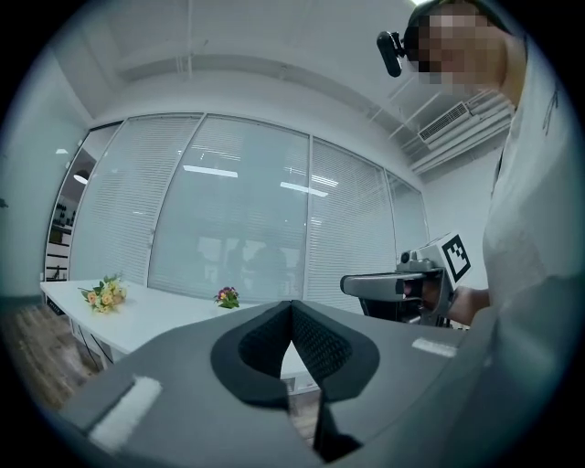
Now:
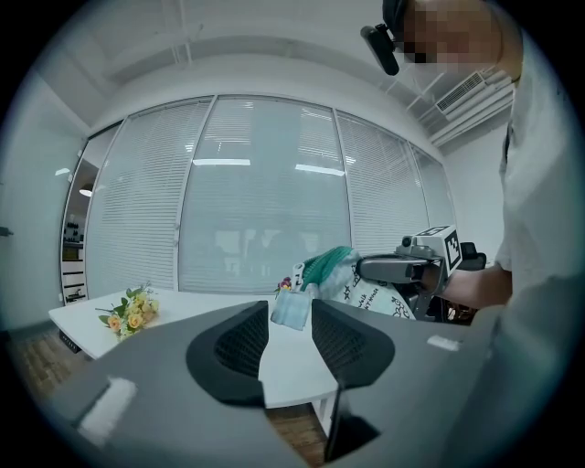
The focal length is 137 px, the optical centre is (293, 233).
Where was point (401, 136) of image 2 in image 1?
[378, 164]
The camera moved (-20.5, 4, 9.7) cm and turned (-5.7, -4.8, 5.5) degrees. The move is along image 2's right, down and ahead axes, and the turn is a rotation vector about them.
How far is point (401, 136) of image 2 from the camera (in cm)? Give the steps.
In image 1: (378, 164)
Lens distortion: too large to triangulate
Depth by eye ≈ 121.1 cm
